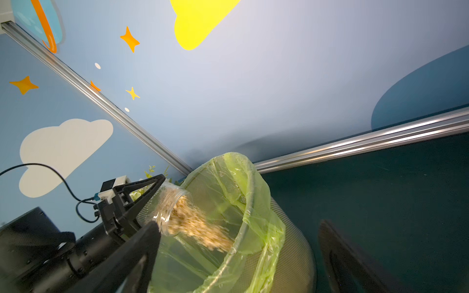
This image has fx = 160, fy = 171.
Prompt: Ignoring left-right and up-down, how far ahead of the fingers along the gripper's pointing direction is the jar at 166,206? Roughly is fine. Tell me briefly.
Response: Estimated 13 centimetres.

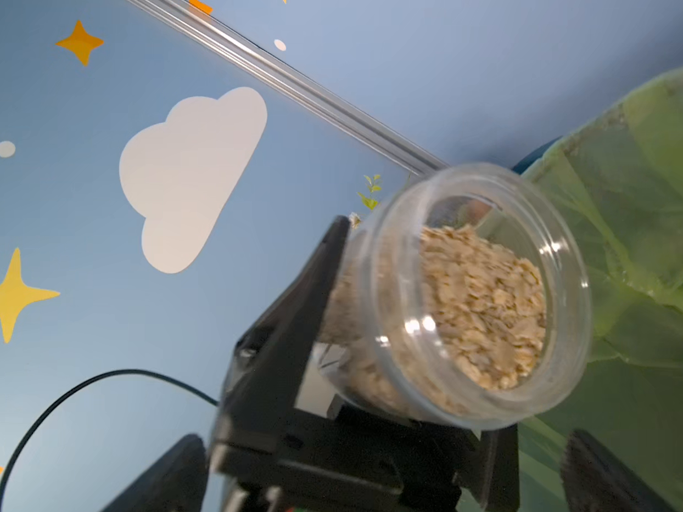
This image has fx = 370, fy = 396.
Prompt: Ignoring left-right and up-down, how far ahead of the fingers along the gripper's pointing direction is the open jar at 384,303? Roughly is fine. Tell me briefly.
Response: Estimated 3 centimetres.

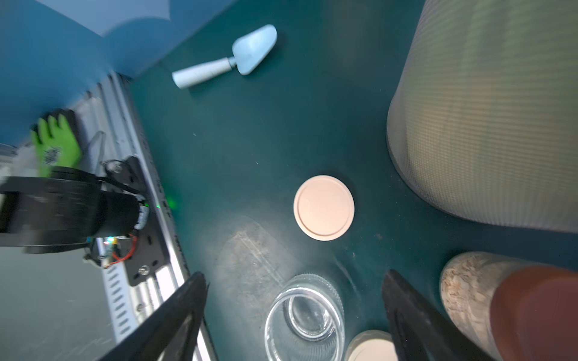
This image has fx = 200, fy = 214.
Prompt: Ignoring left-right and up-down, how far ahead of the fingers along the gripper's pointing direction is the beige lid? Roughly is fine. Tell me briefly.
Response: Estimated 16 centimetres.

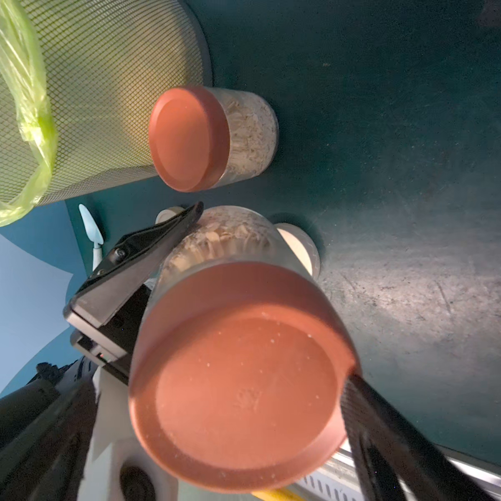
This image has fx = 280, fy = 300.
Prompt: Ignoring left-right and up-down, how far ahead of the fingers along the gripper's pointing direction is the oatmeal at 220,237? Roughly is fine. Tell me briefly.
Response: Estimated 5 centimetres.

